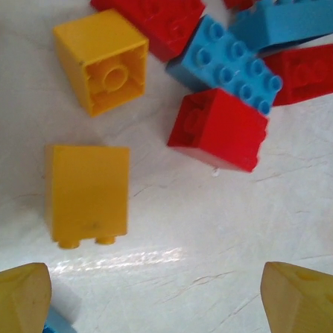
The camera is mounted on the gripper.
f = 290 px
The yellow brick near column 88, row 193, relative to the gripper: left side or right side?
Answer:
left
How far does the arm still need to advance before the fingertips are even with the yellow brick near column 88, row 193?
Answer:
34 mm
